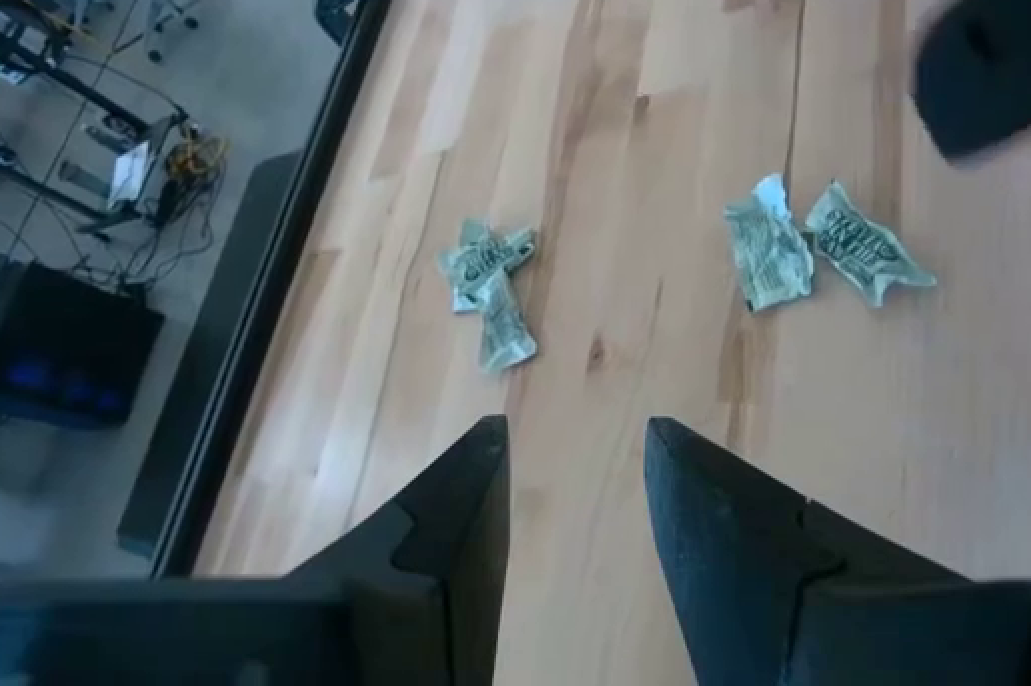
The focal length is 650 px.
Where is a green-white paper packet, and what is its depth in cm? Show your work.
Location: (855, 243)
Edges: (843, 273), (885, 231)
Size in the image = √((885 - 843)² + (273 - 231)²) = 59 px
Physical size ≈ 2.2 cm
Depth = focal length × physical size / size in the image = 650 × 2.2 / 59 = 24.2 cm
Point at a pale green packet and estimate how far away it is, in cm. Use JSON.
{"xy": [489, 255], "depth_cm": 36.1}
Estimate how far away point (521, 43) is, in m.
0.440
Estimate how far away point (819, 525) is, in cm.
6.9
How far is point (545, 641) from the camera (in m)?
0.270
